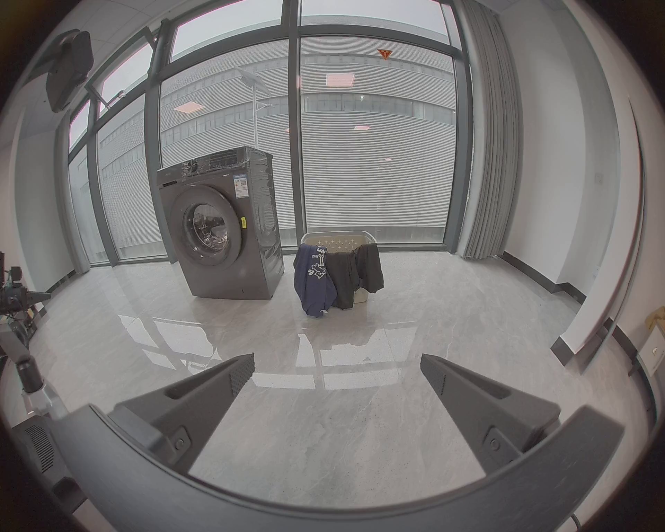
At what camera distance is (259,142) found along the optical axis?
4.159ft

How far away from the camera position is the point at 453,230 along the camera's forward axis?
1.57 meters

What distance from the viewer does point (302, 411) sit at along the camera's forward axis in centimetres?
49.7

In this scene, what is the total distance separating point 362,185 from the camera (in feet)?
4.92

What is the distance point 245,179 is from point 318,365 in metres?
0.86

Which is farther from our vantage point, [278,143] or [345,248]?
[278,143]

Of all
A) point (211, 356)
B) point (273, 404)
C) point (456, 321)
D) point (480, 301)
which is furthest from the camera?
point (480, 301)

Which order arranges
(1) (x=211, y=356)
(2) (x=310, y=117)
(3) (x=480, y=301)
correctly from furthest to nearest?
(2) (x=310, y=117) → (3) (x=480, y=301) → (1) (x=211, y=356)

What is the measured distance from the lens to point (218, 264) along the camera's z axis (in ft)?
3.03

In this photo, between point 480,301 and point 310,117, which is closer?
point 480,301

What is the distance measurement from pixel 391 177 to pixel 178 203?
159.3cm

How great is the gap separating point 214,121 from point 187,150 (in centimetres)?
38.3

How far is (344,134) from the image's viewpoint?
129.8 centimetres

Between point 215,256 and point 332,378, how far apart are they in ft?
2.81

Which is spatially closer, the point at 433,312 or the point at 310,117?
the point at 433,312

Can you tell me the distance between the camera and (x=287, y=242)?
1.69 meters

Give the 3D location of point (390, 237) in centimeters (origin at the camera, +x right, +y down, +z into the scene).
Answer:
(56.3, -28.5, 172.7)

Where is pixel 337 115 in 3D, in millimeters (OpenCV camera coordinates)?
(37, -1239, 1220)

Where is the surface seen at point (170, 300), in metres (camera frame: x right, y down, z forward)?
(-1.174, 0.250, 1.012)

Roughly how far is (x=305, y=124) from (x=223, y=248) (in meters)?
1.19

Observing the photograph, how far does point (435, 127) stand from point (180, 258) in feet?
7.38

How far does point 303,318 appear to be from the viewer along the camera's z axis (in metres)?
0.91

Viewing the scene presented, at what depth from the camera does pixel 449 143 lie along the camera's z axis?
1.31 metres
